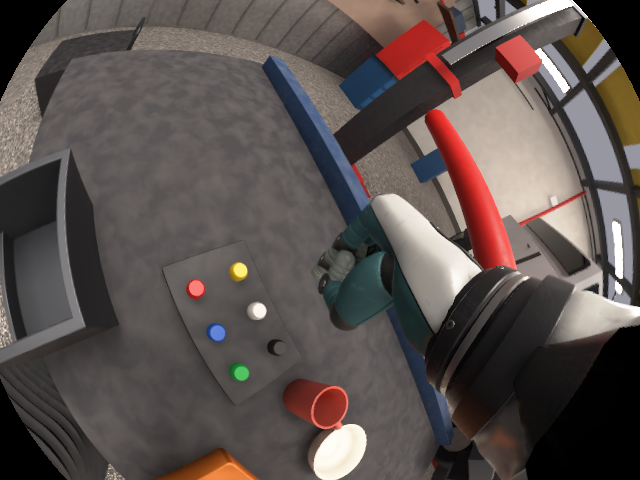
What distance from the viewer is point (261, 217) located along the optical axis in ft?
1.24

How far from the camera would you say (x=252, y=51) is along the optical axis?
2112 mm

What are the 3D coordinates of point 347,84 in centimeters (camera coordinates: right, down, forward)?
(55.5, -314.1, 341.6)

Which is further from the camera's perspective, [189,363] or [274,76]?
[274,76]

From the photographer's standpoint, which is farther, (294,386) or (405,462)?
(405,462)

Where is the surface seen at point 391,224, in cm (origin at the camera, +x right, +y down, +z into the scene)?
(3.7, -0.8, 10.5)

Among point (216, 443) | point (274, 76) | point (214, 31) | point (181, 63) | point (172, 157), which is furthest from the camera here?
point (214, 31)

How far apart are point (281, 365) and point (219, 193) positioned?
0.30 metres

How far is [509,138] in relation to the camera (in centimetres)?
351.6

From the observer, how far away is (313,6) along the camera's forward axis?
1.86 metres

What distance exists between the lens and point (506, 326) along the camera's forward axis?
0.04 meters

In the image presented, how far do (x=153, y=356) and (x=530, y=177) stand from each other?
272.37 inches

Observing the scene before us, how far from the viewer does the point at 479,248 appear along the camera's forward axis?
66.2cm

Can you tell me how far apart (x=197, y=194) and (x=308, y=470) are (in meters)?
0.55

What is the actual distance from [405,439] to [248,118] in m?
1.01

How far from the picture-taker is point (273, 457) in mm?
209

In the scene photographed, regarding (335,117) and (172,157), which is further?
(335,117)

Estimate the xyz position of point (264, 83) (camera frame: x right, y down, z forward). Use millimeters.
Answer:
(-181, -510, 537)

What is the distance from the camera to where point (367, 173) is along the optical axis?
8.690ft

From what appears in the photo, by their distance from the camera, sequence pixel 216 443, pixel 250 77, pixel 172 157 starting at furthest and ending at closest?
1. pixel 250 77
2. pixel 172 157
3. pixel 216 443

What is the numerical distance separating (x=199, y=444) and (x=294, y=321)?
0.887 feet

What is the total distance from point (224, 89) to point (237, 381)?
2.108ft

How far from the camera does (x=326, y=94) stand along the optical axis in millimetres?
2922
